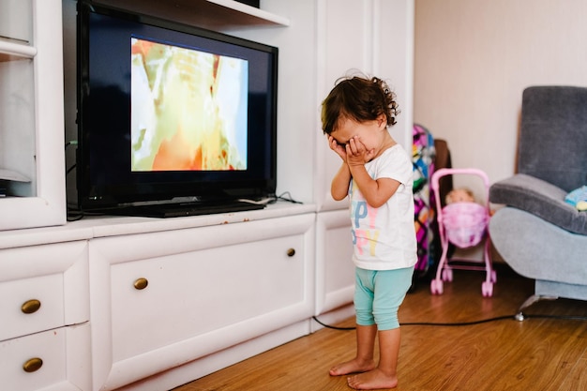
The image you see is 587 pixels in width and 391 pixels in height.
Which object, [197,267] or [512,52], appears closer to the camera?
[197,267]

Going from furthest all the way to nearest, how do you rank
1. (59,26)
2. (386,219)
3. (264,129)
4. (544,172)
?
1. (544,172)
2. (264,129)
3. (386,219)
4. (59,26)

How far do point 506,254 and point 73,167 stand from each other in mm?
1779

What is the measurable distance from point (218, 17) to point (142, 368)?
1360 millimetres

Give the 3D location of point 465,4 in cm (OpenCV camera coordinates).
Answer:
(104, -116, 376)

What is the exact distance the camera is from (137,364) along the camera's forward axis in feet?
5.55

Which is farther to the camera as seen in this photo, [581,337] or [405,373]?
[581,337]

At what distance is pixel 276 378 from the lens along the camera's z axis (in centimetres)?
193

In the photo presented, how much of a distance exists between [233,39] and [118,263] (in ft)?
3.09

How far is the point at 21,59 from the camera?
154cm

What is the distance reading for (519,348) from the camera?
2.25 meters

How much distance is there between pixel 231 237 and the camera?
1.98 metres

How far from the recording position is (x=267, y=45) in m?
2.37

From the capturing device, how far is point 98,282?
5.15 ft

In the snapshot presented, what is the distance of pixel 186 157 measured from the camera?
2.03 m

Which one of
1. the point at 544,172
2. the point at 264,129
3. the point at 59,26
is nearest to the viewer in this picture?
the point at 59,26

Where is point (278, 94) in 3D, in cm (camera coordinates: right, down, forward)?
(-6, -41, 252)

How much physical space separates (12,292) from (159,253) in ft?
1.42

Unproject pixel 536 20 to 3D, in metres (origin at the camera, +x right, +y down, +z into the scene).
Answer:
(1.38, -0.99, 3.51)

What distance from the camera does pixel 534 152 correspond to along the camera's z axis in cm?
318

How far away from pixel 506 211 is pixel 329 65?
97 cm

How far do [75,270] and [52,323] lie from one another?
13 cm

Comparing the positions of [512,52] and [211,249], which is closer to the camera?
[211,249]
